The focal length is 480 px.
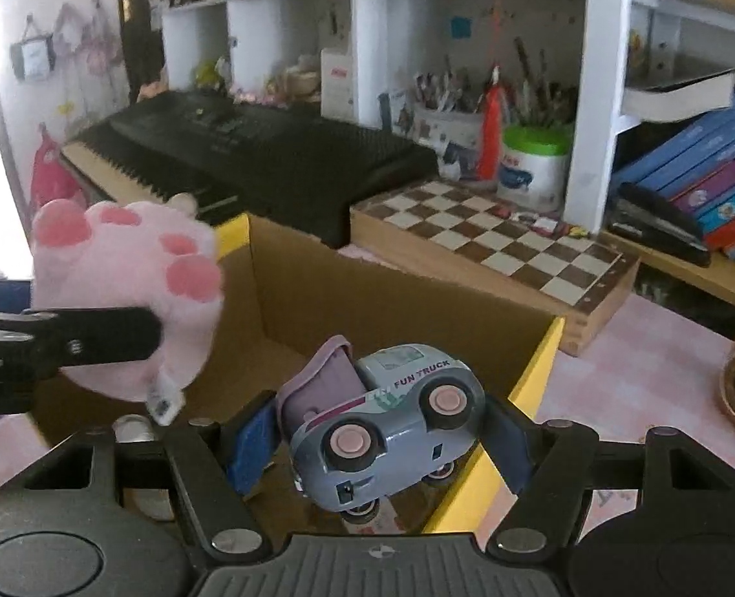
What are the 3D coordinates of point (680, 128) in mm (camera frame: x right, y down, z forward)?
(352, -190, 437)

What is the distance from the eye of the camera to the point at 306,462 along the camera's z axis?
0.111 meters

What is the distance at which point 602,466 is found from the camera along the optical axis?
0.256ft

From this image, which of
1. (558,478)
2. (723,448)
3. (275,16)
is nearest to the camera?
(558,478)

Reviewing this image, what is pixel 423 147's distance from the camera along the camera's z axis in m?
0.630

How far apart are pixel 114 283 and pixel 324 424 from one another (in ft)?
0.318

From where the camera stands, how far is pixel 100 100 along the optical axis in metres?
1.997

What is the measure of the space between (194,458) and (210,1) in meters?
1.127

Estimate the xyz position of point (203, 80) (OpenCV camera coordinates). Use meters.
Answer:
(-0.429, -0.565, 1.118)

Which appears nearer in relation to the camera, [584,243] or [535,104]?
[584,243]

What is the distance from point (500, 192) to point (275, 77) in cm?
63.5

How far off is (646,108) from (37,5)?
245.9 centimetres

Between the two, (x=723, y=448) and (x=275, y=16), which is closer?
(x=723, y=448)

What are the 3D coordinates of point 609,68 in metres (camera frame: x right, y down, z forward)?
(0.229, -0.217, 0.380)

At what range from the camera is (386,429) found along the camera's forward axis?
113mm

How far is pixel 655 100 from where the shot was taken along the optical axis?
0.392m

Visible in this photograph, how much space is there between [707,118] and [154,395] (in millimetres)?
549

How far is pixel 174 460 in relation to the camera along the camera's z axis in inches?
3.09

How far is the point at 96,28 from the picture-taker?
1.802 metres

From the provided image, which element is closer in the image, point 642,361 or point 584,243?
point 642,361

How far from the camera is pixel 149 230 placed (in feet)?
0.571

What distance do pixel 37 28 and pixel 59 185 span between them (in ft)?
2.649

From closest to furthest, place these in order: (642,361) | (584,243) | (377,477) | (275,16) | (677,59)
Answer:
(377,477) → (642,361) → (584,243) → (677,59) → (275,16)
